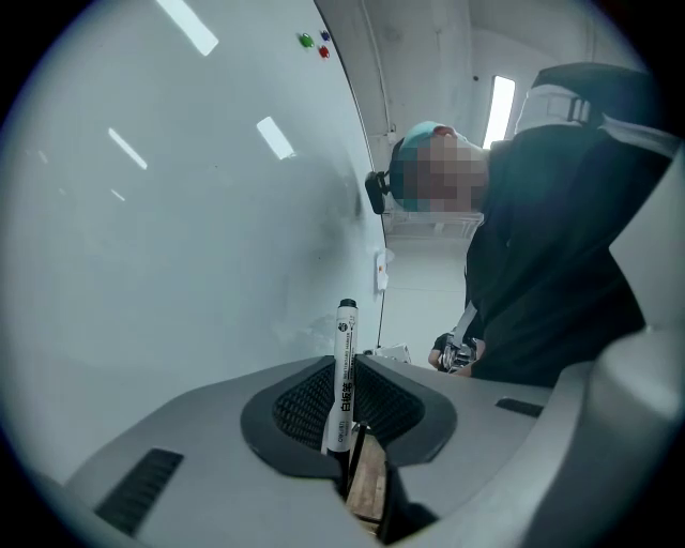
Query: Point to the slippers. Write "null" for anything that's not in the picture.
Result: null
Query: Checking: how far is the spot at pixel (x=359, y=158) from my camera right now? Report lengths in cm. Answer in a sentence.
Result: From the viewpoint of this photo, the spot at pixel (x=359, y=158) is 37.3 cm away.
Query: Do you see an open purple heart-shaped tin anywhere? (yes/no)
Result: No.
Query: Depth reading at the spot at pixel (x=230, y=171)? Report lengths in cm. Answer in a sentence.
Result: The camera is separated from the spot at pixel (x=230, y=171) by 8.7 cm.
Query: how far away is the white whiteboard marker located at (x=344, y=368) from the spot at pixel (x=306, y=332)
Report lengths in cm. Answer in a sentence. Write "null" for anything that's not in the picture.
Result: The real-world distance between the spot at pixel (x=306, y=332) and the white whiteboard marker located at (x=344, y=368) is approximately 10.9 cm.
